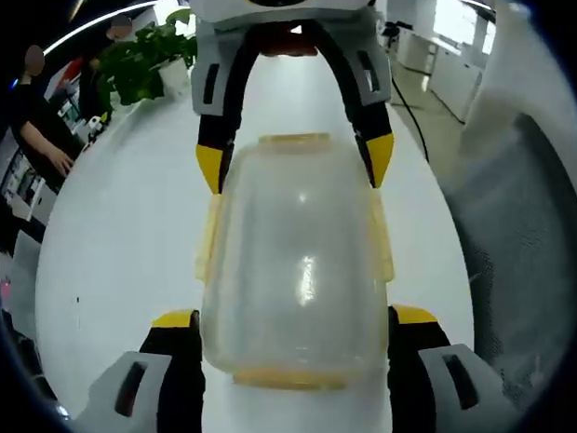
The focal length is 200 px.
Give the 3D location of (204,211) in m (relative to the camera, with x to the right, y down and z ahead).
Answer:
(-0.101, -0.006, 0.221)

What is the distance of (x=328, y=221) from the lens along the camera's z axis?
0.162m

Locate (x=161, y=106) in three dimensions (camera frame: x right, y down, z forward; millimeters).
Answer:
(-370, -319, 418)

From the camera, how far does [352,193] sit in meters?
0.171

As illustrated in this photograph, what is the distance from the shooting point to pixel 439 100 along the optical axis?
5.747 ft

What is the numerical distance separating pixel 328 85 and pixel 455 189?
1.045ft

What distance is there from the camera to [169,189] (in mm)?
247

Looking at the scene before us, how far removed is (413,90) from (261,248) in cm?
292.5

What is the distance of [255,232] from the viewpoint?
0.537 feet

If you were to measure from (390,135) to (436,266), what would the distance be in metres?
0.148

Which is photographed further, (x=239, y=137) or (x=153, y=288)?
(x=239, y=137)

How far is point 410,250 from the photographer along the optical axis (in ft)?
0.569

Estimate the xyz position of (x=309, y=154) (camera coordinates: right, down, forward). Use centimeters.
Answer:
(2.1, -6.2, 18.8)

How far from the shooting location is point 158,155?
29.3 cm

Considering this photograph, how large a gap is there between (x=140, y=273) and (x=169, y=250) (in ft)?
0.191

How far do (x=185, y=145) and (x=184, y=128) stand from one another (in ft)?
0.207

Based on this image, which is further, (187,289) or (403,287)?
(187,289)

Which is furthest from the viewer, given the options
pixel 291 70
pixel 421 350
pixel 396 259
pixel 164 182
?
pixel 291 70

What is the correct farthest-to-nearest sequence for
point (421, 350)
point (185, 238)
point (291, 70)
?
point (291, 70), point (185, 238), point (421, 350)

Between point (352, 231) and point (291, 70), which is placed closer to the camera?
point (352, 231)

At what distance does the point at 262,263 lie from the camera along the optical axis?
151 millimetres

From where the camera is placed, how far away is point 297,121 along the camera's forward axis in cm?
28.5

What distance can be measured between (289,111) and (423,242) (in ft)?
0.923
